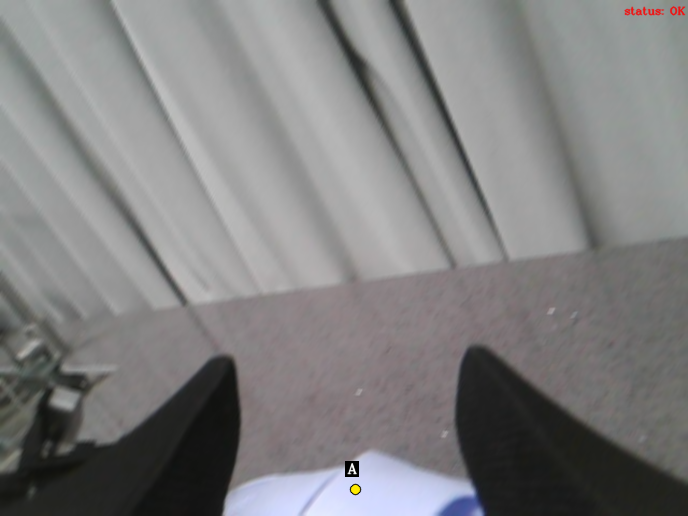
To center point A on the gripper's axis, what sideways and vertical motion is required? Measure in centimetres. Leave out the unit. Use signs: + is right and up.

(0.6, -18.2)

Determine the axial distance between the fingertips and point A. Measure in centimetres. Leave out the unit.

15.2

